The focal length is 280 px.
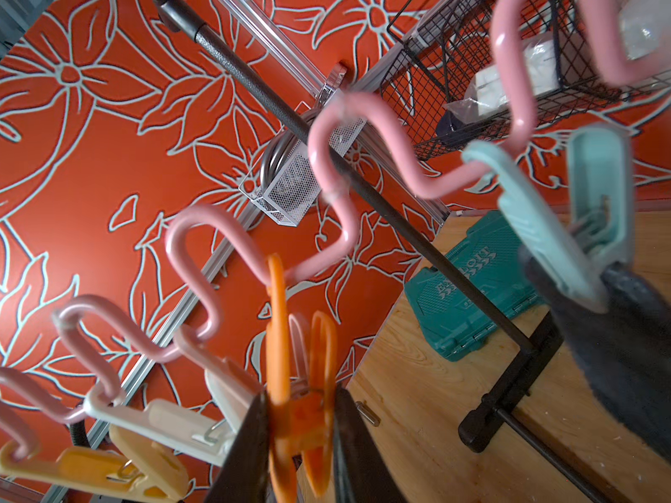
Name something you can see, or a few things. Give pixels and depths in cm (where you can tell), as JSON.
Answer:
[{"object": "hanger", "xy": [510, 66]}, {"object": "orange peg", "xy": [289, 418], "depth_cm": 8.1}]

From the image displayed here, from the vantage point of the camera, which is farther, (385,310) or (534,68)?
(385,310)

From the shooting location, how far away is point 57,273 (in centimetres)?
49.2

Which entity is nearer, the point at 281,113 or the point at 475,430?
the point at 281,113

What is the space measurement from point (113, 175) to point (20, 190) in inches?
6.20

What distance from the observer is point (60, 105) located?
471 millimetres

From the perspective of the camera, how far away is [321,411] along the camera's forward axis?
0.09m

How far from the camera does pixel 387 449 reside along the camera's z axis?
53.2 centimetres

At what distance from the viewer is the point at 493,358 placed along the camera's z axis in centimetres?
49.3

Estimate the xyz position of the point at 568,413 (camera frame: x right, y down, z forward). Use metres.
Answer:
(0.283, 0.187, 0.392)

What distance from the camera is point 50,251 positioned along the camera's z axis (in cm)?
48.4

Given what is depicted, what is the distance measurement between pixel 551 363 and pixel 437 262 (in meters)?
0.23

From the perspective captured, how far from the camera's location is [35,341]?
0.49 meters

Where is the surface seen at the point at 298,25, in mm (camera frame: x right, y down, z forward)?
(-80, -440, 573)

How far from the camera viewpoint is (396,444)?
20.71 inches

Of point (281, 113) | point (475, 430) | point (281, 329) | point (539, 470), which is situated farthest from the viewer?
point (475, 430)

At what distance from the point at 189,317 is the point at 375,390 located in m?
0.43

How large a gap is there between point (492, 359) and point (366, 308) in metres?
0.34
